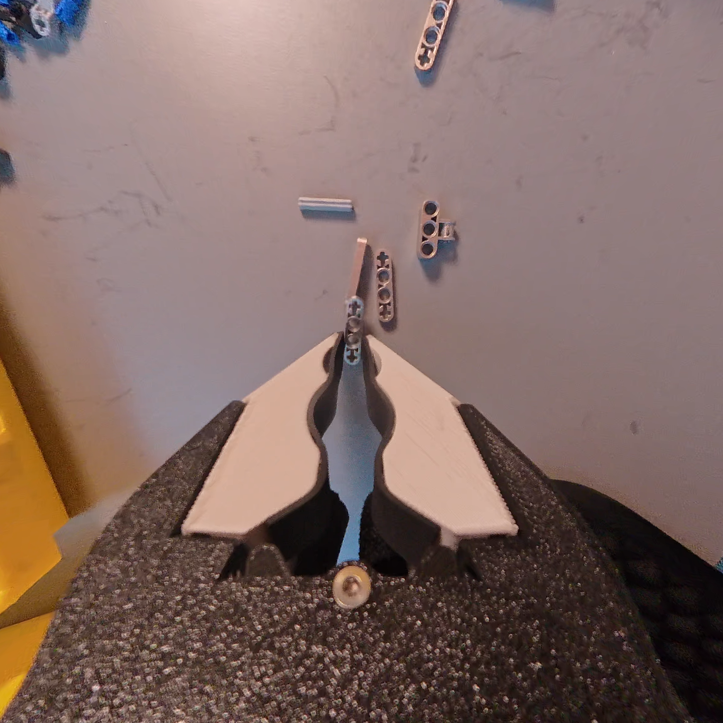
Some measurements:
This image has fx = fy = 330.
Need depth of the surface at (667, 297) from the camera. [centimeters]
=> 15
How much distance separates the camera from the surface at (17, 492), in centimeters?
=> 14
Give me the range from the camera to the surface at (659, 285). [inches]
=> 6
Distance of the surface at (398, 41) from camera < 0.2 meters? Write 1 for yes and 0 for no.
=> 1
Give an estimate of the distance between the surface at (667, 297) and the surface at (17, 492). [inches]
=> 12
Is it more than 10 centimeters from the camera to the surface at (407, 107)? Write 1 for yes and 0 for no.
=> 1
